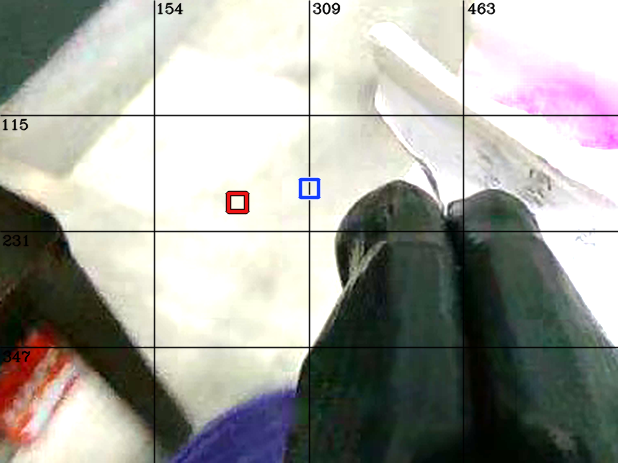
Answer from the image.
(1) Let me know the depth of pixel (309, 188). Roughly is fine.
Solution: 87 centimetres
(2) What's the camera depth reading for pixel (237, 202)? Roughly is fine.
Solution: 87 centimetres
